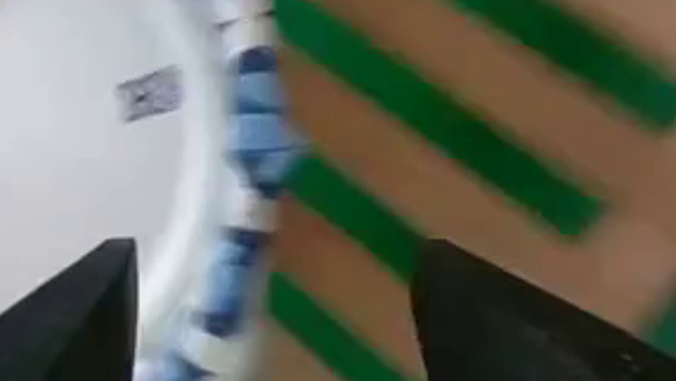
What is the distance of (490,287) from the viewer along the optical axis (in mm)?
93

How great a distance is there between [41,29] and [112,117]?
0.033 metres

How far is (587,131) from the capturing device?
6.37 inches

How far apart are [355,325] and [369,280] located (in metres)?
0.011

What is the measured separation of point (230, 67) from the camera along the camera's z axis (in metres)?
0.133

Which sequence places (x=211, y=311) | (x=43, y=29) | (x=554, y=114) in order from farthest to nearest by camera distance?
1. (x=43, y=29)
2. (x=554, y=114)
3. (x=211, y=311)

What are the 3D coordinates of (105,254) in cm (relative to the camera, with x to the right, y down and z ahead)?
(-3.0, 0.8, 9.6)

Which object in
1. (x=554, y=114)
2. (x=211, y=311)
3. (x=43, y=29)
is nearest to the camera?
(x=211, y=311)

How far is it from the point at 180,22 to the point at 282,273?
62 mm

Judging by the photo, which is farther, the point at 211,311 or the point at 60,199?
the point at 60,199

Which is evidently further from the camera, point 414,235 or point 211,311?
point 414,235

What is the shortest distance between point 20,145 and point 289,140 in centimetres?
9.7

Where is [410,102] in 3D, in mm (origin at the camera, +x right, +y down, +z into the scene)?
(15, -19, 170)

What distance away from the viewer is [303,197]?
0.177 m

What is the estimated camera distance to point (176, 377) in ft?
0.457

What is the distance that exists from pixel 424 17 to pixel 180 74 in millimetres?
56

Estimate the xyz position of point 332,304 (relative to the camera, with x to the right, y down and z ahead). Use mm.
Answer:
(-2, 25, 177)

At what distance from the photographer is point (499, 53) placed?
0.165m

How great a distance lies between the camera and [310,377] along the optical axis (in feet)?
0.587

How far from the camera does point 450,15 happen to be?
0.167 meters

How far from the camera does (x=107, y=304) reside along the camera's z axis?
82mm

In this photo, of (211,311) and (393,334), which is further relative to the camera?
(393,334)

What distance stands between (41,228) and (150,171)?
37 millimetres
